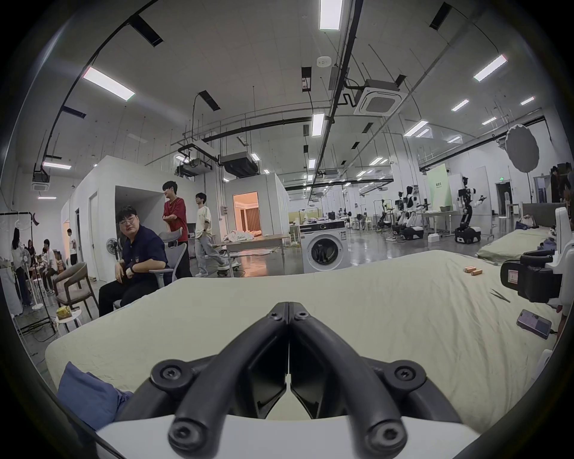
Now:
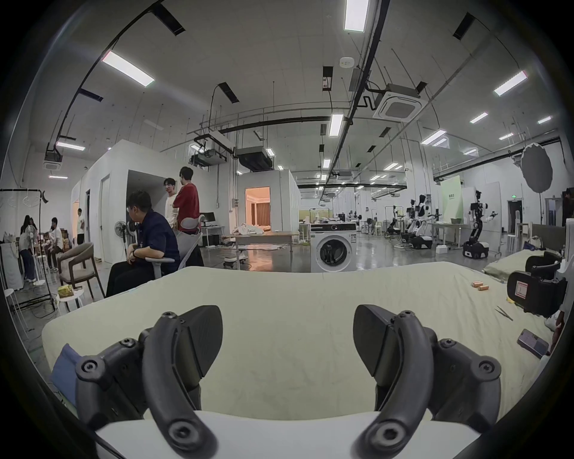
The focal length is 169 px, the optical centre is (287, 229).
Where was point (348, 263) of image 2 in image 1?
[340, 260]
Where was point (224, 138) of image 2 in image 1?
[208, 146]
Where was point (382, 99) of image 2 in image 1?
[362, 95]
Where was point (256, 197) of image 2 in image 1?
[244, 203]
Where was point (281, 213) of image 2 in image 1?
[271, 217]
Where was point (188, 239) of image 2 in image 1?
[175, 252]
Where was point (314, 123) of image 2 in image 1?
[296, 125]
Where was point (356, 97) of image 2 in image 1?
[336, 95]
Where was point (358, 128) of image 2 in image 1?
[341, 125]
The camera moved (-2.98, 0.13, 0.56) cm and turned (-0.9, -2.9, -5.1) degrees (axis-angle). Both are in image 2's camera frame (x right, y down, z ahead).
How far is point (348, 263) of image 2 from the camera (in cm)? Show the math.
In image 1: (340, 260)
Lens distortion: small
Corrected for the turn = (340, 260) rotated by (0.9, 2.9, 5.1) degrees = (346, 263)
Parallax in x = 346 - 348 = -2 px, too small to triangulate
Depth by eye: about 204.5 cm
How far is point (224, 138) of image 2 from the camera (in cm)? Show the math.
In image 1: (208, 146)
Lens distortion: too large to triangulate
Depth by eye: about 434.0 cm
